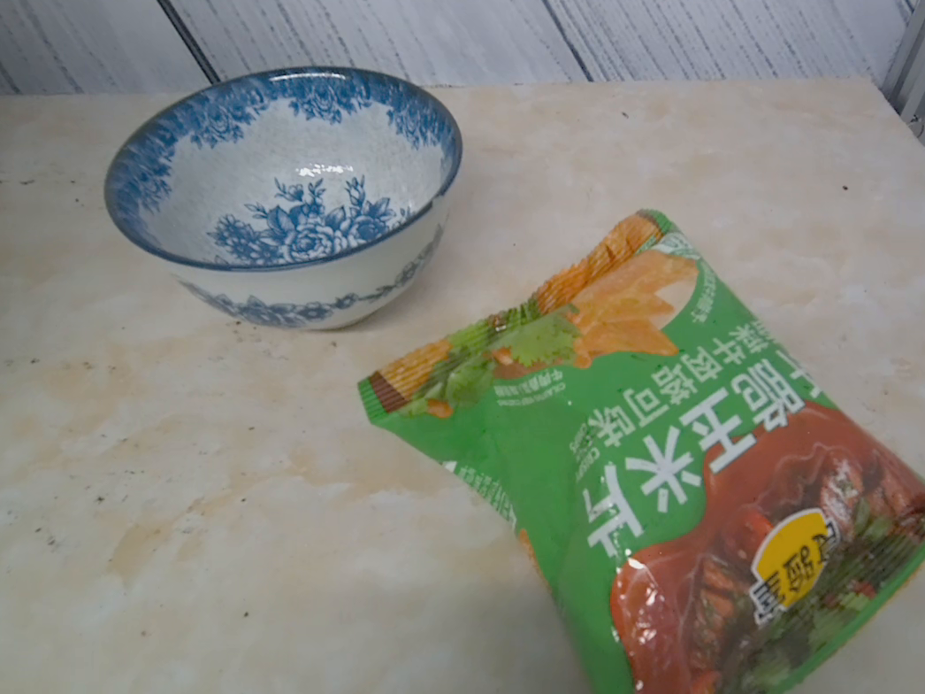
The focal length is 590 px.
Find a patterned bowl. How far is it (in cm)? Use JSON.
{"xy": [283, 182], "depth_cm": 24.9}
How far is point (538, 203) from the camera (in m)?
0.29
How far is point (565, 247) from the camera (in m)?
0.27
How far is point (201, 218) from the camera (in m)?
0.23
